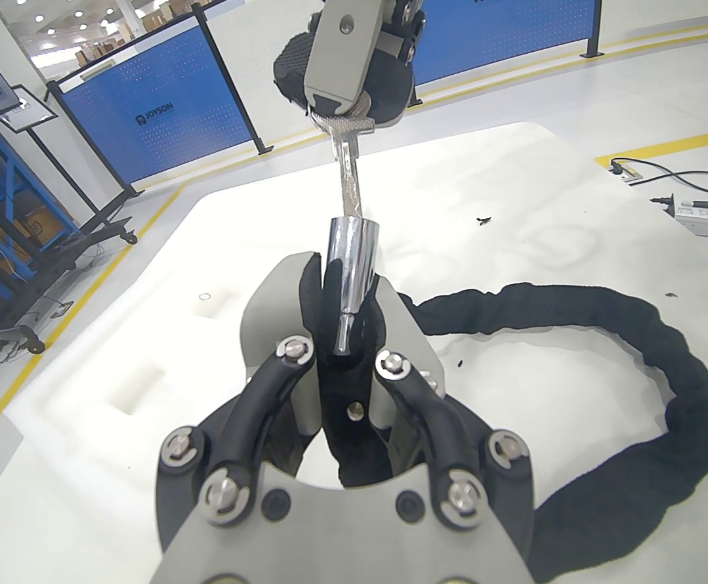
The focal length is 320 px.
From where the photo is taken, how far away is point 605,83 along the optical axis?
206.1 cm

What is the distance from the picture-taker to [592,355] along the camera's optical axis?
7.88 inches

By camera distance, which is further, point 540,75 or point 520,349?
point 540,75

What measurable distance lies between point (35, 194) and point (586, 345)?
11.659 ft

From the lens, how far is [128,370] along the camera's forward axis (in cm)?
24.1

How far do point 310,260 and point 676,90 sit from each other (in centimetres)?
284.3

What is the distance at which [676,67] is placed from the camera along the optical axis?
196.6cm

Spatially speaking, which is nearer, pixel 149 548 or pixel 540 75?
pixel 149 548

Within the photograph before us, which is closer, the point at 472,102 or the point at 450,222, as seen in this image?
the point at 450,222

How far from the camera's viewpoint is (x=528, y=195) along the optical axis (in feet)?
1.131

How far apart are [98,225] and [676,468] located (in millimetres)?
3828

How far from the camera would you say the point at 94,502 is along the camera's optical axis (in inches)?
6.05

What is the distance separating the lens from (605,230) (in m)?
0.280

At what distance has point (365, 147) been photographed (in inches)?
93.04

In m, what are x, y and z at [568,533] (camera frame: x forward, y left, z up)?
(0.129, -0.091, -0.102)

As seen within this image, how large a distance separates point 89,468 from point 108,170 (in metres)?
4.097

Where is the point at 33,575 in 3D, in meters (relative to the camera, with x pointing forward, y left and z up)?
(0.167, 0.202, -0.180)

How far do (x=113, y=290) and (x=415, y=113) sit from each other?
2.617 meters

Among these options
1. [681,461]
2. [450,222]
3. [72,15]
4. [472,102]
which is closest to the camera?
[681,461]

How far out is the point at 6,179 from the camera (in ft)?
6.883

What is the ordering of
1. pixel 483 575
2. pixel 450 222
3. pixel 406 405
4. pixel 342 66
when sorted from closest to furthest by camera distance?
pixel 483 575 → pixel 406 405 → pixel 342 66 → pixel 450 222

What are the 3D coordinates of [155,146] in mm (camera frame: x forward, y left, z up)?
(2991, 1994, 1464)

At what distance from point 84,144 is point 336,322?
416.3 cm
